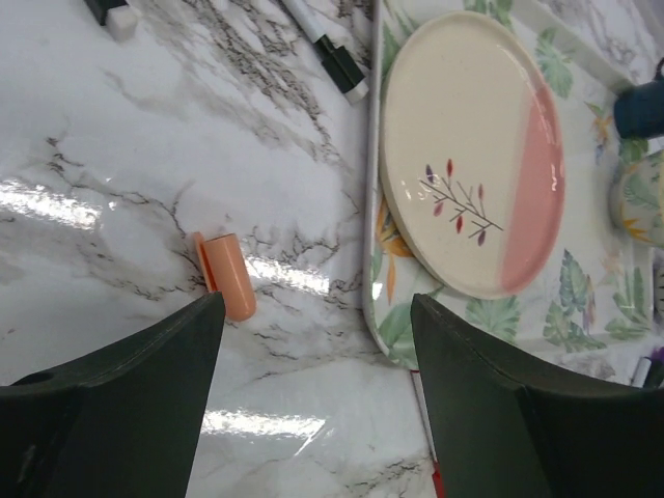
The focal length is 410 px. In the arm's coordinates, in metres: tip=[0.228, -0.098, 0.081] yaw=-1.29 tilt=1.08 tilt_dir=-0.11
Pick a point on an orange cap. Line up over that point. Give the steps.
Orange cap: at (220, 254)
Where the gripper would land: (258, 301)
Offset right in the picture ≈ -0.019 m
Offset up in the picture ≈ 0.022 m
Picture right, in the arm's axes = (cos(yaw), sin(yaw)) = (cos(-1.29), sin(-1.29)) = (0.277, -0.961)
Picture up, in the arm's axes = (-sin(yaw), cos(yaw)) = (0.961, 0.277)
Move = offset right × picture right + offset up × picture up = -0.019 × (0.277, -0.961) + 0.022 × (0.961, 0.277) = (0.016, 0.024) m
New position = tip + move = (0.228, -0.098) + (0.016, 0.024) = (0.244, -0.074) m
Length of the move = √(0.016² + 0.024²) = 0.029 m
Lined up already (within 0.02 m)? 0.029 ≥ 0.02, so no
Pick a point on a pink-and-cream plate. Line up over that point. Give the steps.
Pink-and-cream plate: at (473, 178)
Where the gripper would land: (258, 301)
Offset right in the picture ≈ 0.170 m
Offset up in the picture ≈ 0.085 m
Picture right, in the arm's axes = (cos(yaw), sin(yaw)) = (cos(-1.29), sin(-1.29)) = (0.277, -0.961)
Picture up, in the arm's axes = (-sin(yaw), cos(yaw)) = (0.961, 0.277)
Move = offset right × picture right + offset up × picture up = 0.170 × (0.277, -0.961) + 0.085 × (0.961, 0.277) = (0.129, -0.140) m
New position = tip + move = (0.228, -0.098) + (0.129, -0.140) = (0.357, -0.238) m
Length of the move = √(0.129² + (-0.140)²) = 0.190 m
Lined up already (within 0.02 m)? 0.190 ≥ 0.02, so no
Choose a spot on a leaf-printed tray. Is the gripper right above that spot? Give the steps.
Leaf-printed tray: at (588, 301)
Where the gripper would land: (258, 301)
Offset right in the picture ≈ 0.374 m
Offset up in the picture ≈ -0.010 m
Picture right, in the arm's axes = (cos(yaw), sin(yaw)) = (cos(-1.29), sin(-1.29)) = (0.277, -0.961)
Picture up, in the arm's axes = (-sin(yaw), cos(yaw)) = (0.961, 0.277)
Move = offset right × picture right + offset up × picture up = 0.374 × (0.277, -0.961) + (-0.010) × (0.961, 0.277) = (0.094, -0.362) m
New position = tip + move = (0.228, -0.098) + (0.094, -0.362) = (0.322, -0.460) m
Length of the move = √(0.094² + (-0.362)²) = 0.374 m
Lined up (within 0.02 m)? 0.374 ≥ 0.02, so no
